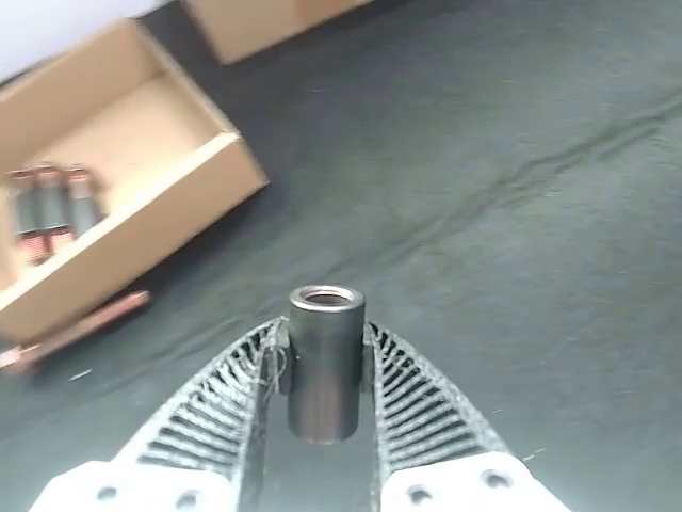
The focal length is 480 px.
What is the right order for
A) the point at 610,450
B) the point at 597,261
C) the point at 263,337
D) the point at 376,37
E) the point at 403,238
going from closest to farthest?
the point at 263,337
the point at 610,450
the point at 597,261
the point at 403,238
the point at 376,37

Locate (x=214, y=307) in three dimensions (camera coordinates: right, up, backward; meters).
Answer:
(-0.065, -0.031, -0.257)

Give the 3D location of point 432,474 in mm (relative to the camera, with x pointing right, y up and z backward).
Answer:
(15, -36, -77)

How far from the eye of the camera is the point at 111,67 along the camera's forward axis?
0.33m

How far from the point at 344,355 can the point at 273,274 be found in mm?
142

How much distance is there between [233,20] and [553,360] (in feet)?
0.90

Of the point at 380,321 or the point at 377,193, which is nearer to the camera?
the point at 380,321

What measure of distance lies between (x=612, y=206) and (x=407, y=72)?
5.73 inches

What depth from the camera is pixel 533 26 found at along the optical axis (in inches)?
11.74

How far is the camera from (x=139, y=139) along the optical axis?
0.32m

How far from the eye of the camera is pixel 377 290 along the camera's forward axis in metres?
0.24

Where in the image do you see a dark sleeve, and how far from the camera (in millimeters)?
(325,372), 120 millimeters

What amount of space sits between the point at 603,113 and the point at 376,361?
0.22 m

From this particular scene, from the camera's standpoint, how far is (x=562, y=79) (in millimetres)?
274

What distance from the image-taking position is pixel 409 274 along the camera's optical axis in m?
0.24

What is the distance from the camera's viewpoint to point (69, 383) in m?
0.26

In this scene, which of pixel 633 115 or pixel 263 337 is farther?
pixel 633 115

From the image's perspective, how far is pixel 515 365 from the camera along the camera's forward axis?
20.8cm
